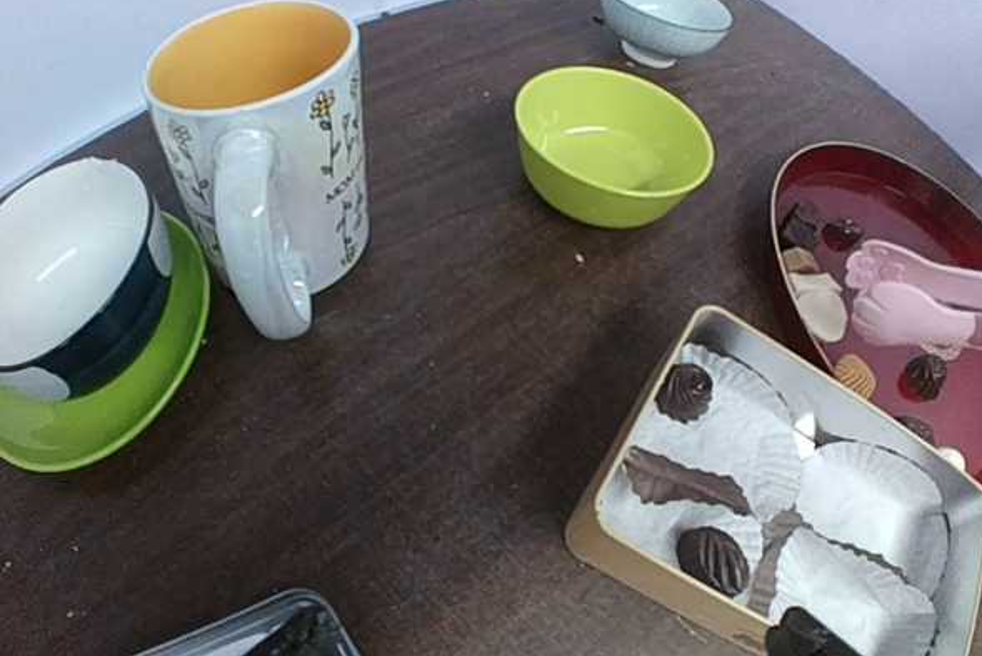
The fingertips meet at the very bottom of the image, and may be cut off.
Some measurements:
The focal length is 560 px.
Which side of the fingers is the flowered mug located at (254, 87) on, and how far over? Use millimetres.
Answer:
That's 135 mm left.
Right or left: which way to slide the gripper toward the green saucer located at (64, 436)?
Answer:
Confirmed: left.
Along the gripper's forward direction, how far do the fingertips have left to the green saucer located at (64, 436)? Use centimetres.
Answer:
Estimated 9.3 cm.
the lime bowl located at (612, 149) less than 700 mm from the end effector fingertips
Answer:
yep
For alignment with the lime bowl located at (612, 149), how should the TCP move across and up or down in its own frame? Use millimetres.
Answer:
The alignment correction needed for the lime bowl located at (612, 149) in the gripper's frame is 37 mm right and 65 mm up.
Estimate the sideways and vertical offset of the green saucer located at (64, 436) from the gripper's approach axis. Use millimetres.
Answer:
The gripper should go 225 mm left and 27 mm down.
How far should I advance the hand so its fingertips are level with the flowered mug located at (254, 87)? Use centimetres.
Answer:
17.5 cm or so.
